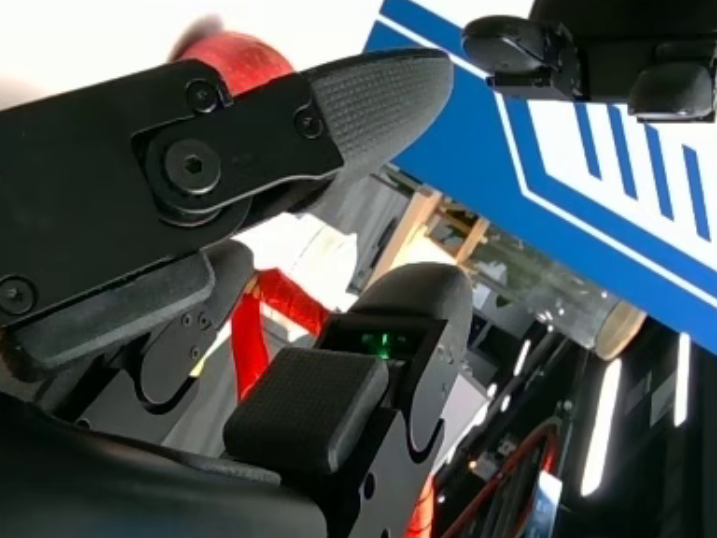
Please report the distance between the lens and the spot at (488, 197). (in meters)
About 1.36m

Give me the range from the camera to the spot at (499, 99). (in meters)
About 1.24m

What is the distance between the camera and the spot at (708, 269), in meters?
About 1.20m

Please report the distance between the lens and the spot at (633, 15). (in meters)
About 0.34m

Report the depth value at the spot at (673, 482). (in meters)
About 4.00m

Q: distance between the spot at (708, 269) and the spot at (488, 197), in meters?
About 0.39m

